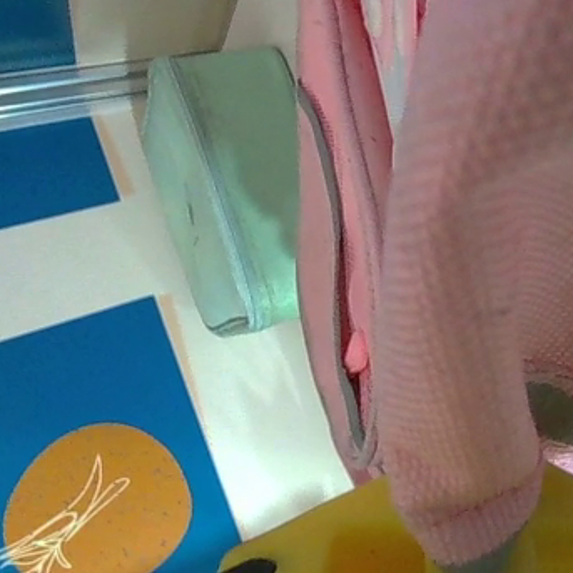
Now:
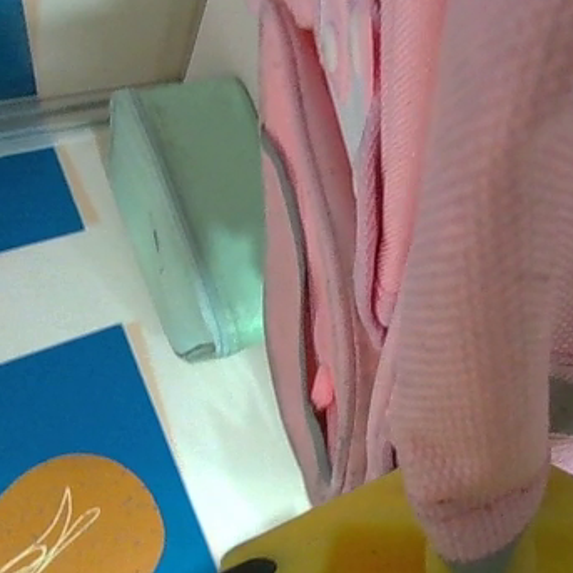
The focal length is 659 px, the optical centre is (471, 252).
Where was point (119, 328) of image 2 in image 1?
[151, 300]
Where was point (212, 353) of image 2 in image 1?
[245, 326]
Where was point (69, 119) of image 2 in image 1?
[106, 88]
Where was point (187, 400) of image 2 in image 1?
[217, 373]
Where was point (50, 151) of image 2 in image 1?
[87, 120]
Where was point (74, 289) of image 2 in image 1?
[107, 259]
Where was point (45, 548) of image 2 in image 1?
[76, 515]
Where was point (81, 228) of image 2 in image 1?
[116, 198]
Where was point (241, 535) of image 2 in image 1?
[267, 510]
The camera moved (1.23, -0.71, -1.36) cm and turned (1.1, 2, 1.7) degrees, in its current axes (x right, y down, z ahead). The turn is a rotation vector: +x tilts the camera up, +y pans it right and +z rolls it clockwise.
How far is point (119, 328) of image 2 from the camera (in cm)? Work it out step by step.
Match in image 1: (151, 300)
Lens distortion: small
With the camera's turn undone = (151, 300) rotated by (-1.1, -2, -1.7) degrees = (123, 324)
Shift in x = 123 - 119 = 4 px, too small to triangulate
Depth ≈ 69.9 cm
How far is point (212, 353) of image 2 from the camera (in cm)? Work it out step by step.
Match in image 1: (245, 326)
Lens distortion: small
With the camera's turn undone = (245, 326) rotated by (-1.1, -2, -1.7) degrees = (221, 347)
Shift in x = 221 - 212 = 9 px, too small to triangulate
Depth ≈ 54.4 cm
